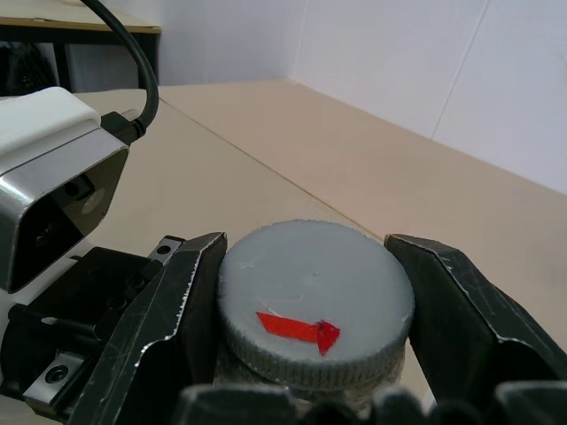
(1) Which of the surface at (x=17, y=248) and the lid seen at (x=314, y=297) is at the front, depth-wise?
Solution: the lid seen at (x=314, y=297)
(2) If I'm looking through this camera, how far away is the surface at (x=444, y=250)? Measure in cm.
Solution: 7.7 cm
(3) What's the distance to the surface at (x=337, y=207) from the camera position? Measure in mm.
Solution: 413 mm
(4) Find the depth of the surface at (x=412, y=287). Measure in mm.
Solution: 84 mm
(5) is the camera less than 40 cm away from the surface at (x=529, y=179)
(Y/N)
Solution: N
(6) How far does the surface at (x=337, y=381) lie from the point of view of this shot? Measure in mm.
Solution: 65 mm
